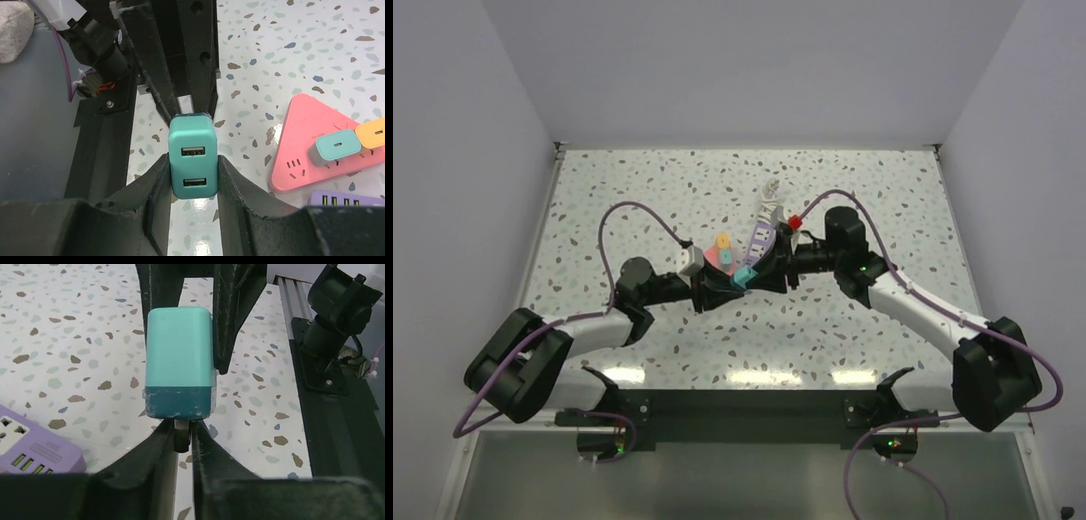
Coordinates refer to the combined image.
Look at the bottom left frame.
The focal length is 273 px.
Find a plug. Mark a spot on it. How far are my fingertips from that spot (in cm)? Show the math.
Where the fingertips would meet: at (184, 419), depth ≈ 14.8 cm
Plug: at (179, 362), depth ≈ 10.6 cm
Ahead = object depth - fingertip depth = 10.6 - 14.8 = -4.2 cm
Right of the fingertips ≈ 0.0 cm
Down from the fingertips ≈ -2.9 cm
Distance = sqrt(ahead^2 + right^2 + down^2) = sqrt((-4.2)^2 + 0.0^2 + (-2.9)^2) = 5.1 cm
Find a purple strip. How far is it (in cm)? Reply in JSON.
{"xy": [20, 439], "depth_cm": 26.3}
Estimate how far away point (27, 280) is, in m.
0.52
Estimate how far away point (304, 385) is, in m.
0.42
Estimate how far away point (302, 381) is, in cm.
43.2
